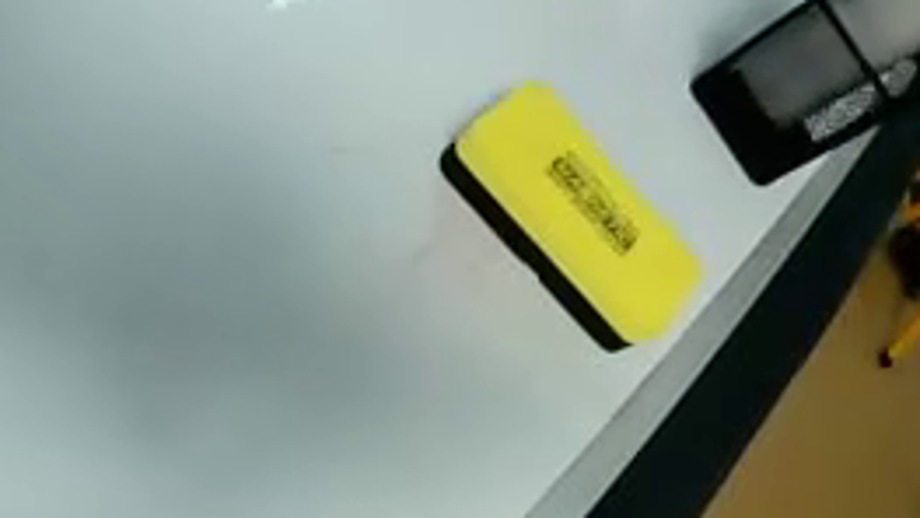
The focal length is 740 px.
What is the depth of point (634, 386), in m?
0.307
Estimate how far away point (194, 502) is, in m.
0.198
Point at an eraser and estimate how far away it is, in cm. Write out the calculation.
Pixel: (575, 211)
Endpoints: (480, 108), (673, 329)
Span in pixels = √((673 - 480)² + (329 - 108)²) = 293 px
True span ≈ 11.4 cm
Depth = focal length · true span / span in pixels = 740 · 11.4 / 293 = 28.8 cm
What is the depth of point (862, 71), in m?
0.331
